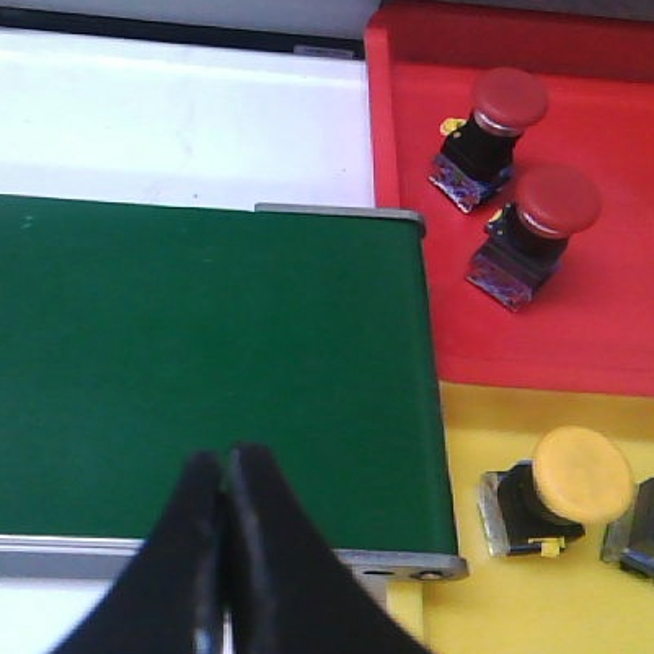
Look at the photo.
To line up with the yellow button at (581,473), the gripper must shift right.
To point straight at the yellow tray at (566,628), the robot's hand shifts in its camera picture down.
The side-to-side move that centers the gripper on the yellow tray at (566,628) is 0.141 m right.
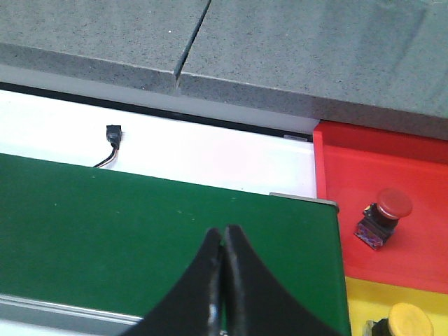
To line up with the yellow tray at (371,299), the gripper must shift right.
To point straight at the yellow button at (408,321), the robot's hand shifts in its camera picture down.
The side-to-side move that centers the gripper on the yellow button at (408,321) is 0.156 m right.
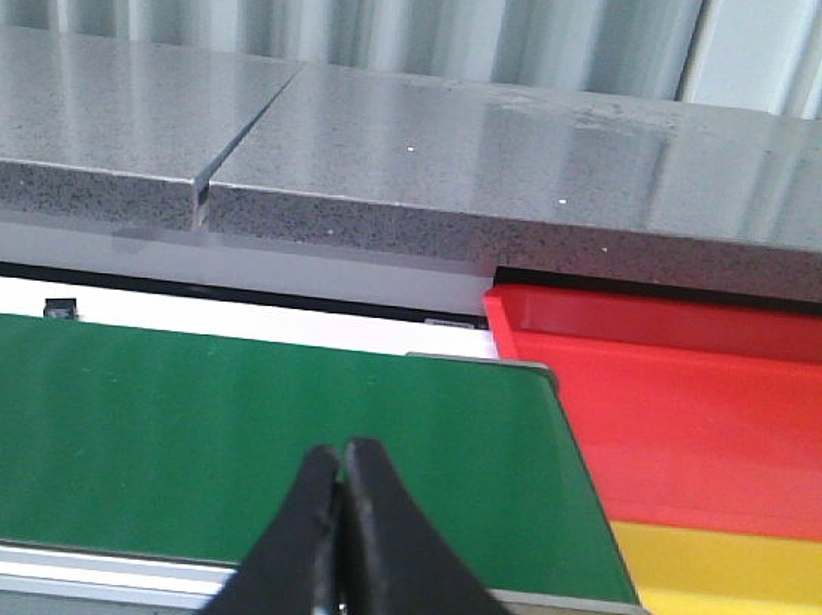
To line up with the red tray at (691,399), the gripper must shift right.
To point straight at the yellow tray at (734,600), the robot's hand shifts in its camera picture down.
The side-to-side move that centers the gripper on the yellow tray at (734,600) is 0.176 m right.
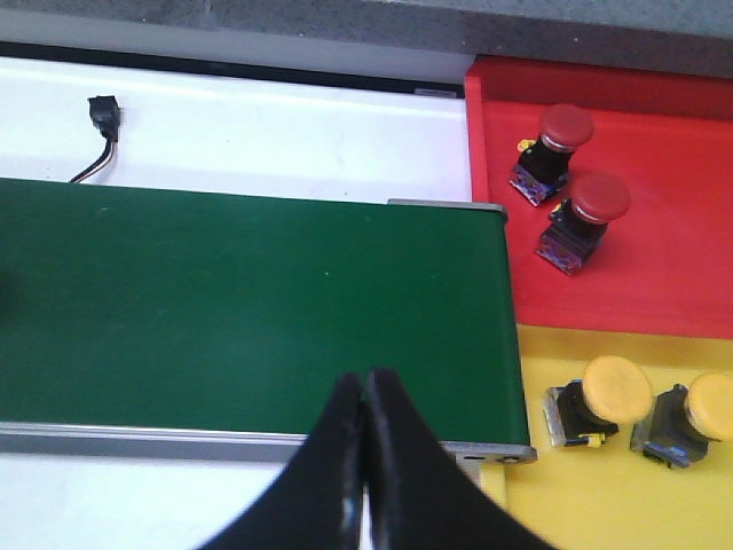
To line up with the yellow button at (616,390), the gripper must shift right.
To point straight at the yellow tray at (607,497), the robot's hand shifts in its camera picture down.
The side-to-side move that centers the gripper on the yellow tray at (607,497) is 0.144 m right.
